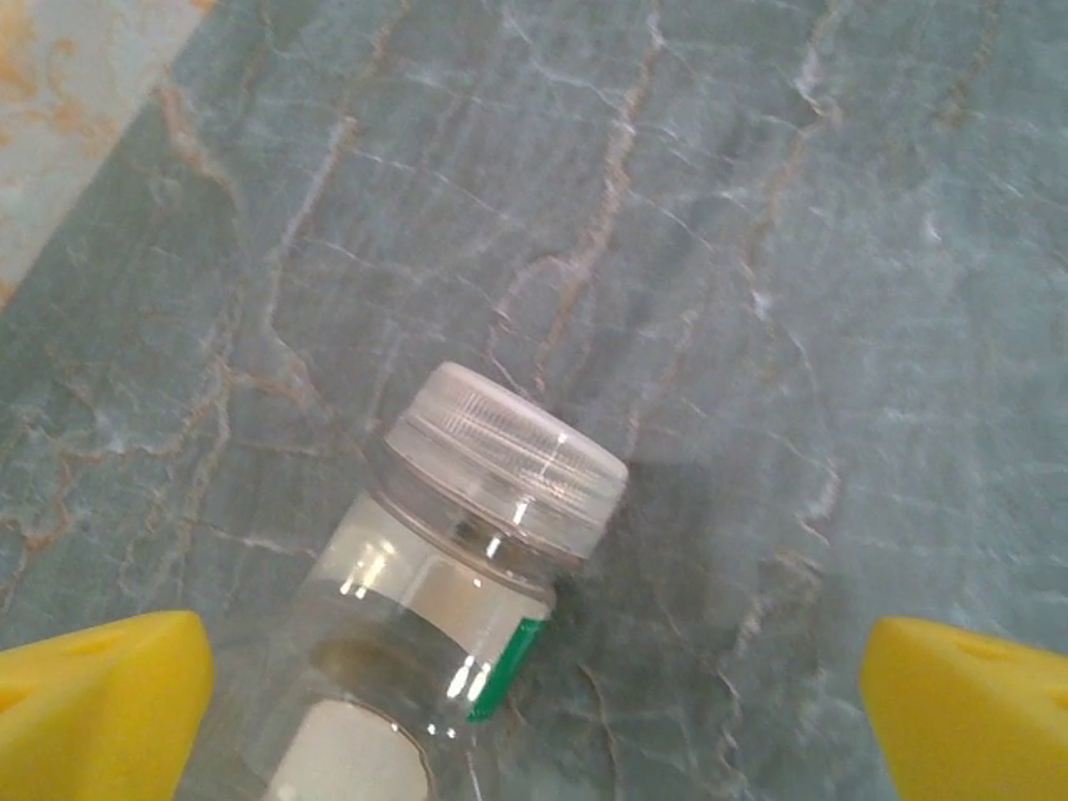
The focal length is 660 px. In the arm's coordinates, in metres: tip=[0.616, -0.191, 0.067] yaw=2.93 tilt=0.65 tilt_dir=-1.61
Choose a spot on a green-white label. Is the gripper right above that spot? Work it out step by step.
Green-white label: at (528, 629)
Going straight down, the gripper lands at: (548, 628)
Offset right in the picture: about -0.004 m
Offset up in the picture: about 0.000 m
Picture right, in the arm's axes = (cos(yaw), sin(yaw)) = (cos(2.93), sin(2.93)) = (-0.978, 0.210)
Picture up, in the arm's axes = (-sin(yaw), cos(yaw)) = (-0.210, -0.978)
Move = offset right * picture right + offset up * picture up = -0.004 * (-0.978, 0.210) + 0.000 * (-0.210, -0.978) = (0.004, -0.001) m
New position = tip + move = (0.616, -0.191) + (0.004, -0.001) = (0.620, -0.192) m
Length of the move = sqrt(0.004^2 + (-0.001)^2) = 0.004 m
Lined up (within 0.02 m)? 0.004 < 0.02, so yes
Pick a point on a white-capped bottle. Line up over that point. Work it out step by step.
White-capped bottle: at (357, 701)
Going straight down, the gripper lands at: (548, 628)
Offset right in the picture: about -0.025 m
Offset up in the picture: about -0.007 m
Picture right, in the arm's axes = (cos(yaw), sin(yaw)) = (cos(2.93), sin(2.93)) = (-0.978, 0.210)
Picture up, in the arm's axes = (-sin(yaw), cos(yaw)) = (-0.210, -0.978)
Move = offset right * picture right + offset up * picture up = -0.025 * (-0.978, 0.210) + (-0.007) * (-0.210, -0.978) = (0.026, 0.002) m
New position = tip + move = (0.616, -0.191) + (0.026, 0.002) = (0.642, -0.189) m
Length of the move = sqrt(0.026^2 + 0.002^2) = 0.026 m
Lined up already (within 0.02 m)? 0.026 >= 0.02, so no
